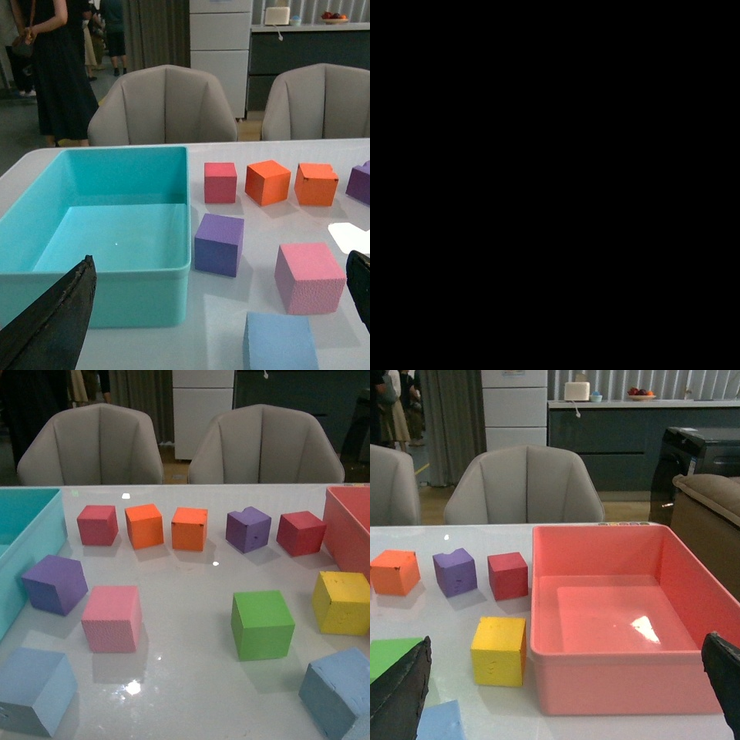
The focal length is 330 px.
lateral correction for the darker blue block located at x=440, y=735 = 85 mm left
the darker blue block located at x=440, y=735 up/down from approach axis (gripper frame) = 201 mm down
